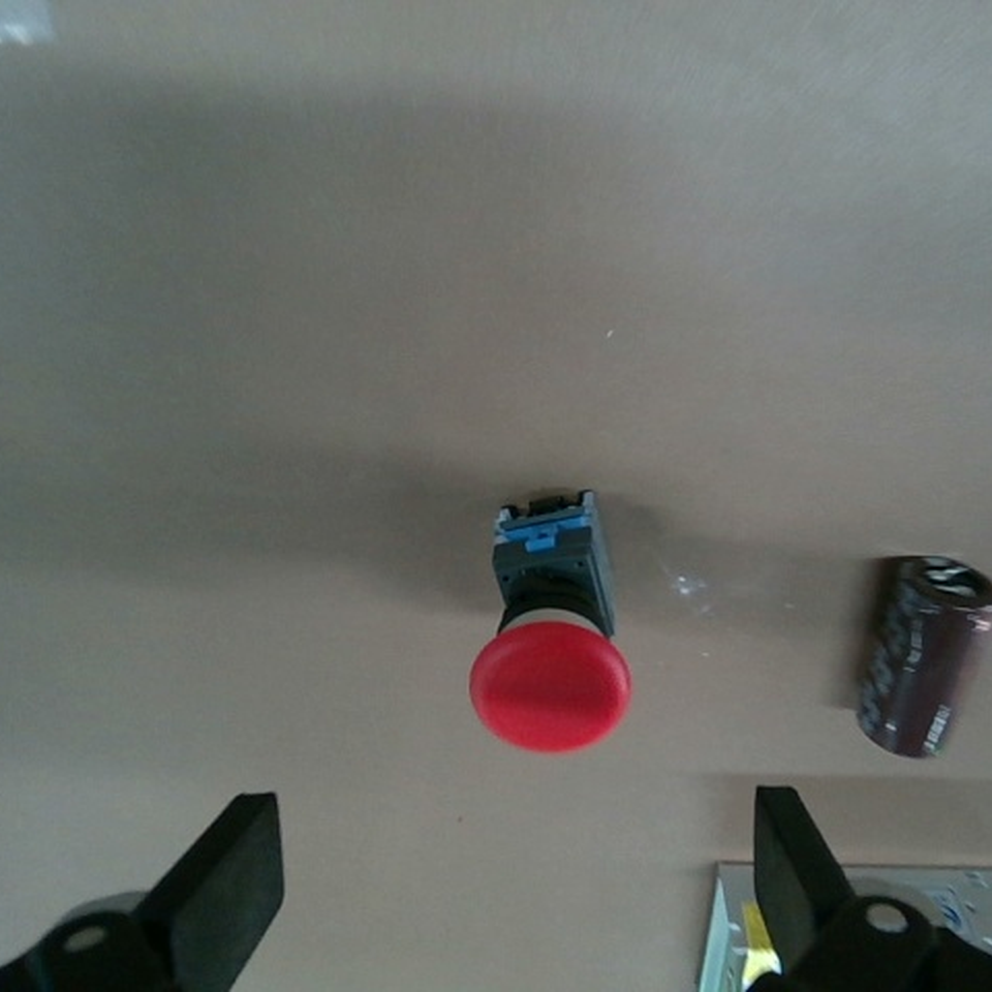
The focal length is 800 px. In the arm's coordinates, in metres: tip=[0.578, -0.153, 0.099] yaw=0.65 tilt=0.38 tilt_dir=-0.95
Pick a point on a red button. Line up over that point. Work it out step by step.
Red button: pixel (550, 683)
Where the gripper would land: (530, 704)
Offset right in the picture ≈ 0.006 m
Offset up in the picture ≈ 0.006 m
Picture right, in the arm's axes = (cos(yaw), sin(yaw)) = (cos(0.65), sin(0.65)) = (0.796, 0.605)
Picture up, in the arm's axes = (-sin(yaw), cos(yaw)) = (-0.605, 0.796)
Move = offset right × picture right + offset up × picture up = 0.006 × (0.796, 0.605) + 0.006 × (-0.605, 0.796) = (0.001, 0.008) m
Goal = tip + move = (0.578, -0.153) + (0.001, 0.008) = (0.579, -0.145) m
Distance to move = √(0.001² + 0.008²) = 0.008 m
Already lined up (within 0.02 m)? 0.008 < 0.02, so yes
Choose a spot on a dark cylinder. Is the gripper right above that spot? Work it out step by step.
Dark cylinder: pixel (935, 610)
Where the gripper would land: (530, 704)
Offset right in the picture ≈ 0.120 m
Offset up in the picture ≈ -0.012 m (measured in the arm's xy plane; from this camera angle, the point appears above the landing spot)
Picture right, in the arm's axes = (cos(yaw), sin(yaw)) = (cos(0.65), sin(0.65)) = (0.796, 0.605)
Picture up, in the arm's axes = (-sin(yaw), cos(yaw)) = (-0.605, 0.796)
Move = offset right × picture right + offset up × picture up = 0.120 × (0.796, 0.605) + (-0.012) × (-0.605, 0.796) = (0.103, 0.063) m
Goal = tip + move = (0.578, -0.153) + (0.103, 0.063) = (0.681, -0.090) m
Distance to move = √(0.103² + 0.063²) = 0.121 m
Lined up (within 0.02 m)? 0.121 ≥ 0.02, so no
